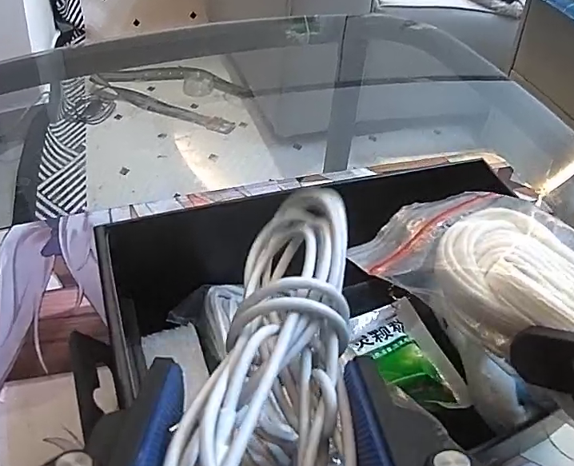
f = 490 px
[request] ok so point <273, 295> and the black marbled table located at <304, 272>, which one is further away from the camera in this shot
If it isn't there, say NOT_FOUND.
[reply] NOT_FOUND
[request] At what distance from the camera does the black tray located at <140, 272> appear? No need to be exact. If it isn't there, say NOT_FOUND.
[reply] 191 mm
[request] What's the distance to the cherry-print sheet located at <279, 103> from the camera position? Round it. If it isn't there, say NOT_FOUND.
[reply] NOT_FOUND
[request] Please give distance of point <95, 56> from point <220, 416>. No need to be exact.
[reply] 459 mm
